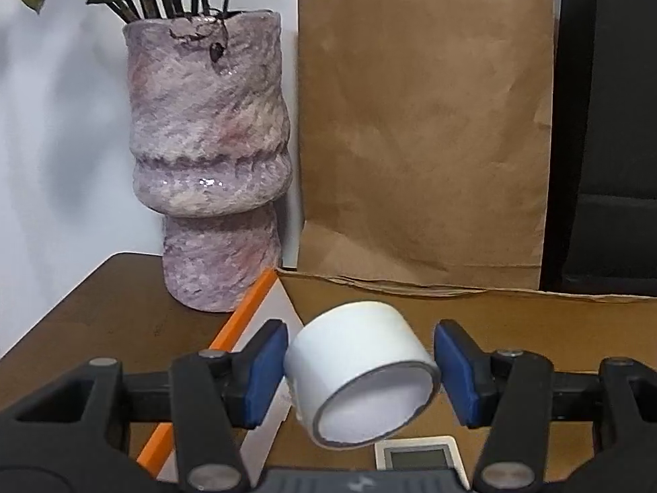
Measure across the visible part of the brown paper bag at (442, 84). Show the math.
Real span: about 20.2 cm
Edges: (299, 81), (551, 88)
Span in the image = sqrt((551 - 299)^2 + (88 - 81)^2) = 252 px
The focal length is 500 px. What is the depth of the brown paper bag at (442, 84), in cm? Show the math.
Distance = focal length * real span / span in the image = 500 * 20.2 / 252 = 40.1 cm
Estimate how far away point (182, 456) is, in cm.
6.3
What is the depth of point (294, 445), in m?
0.274
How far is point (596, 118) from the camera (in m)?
0.312
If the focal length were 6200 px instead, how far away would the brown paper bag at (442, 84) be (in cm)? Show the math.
Distance = focal length * real span / span in the image = 6200 * 20.2 / 252 = 497.0 cm
